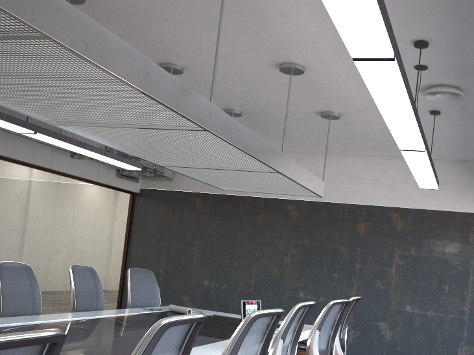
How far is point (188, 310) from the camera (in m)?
6.43
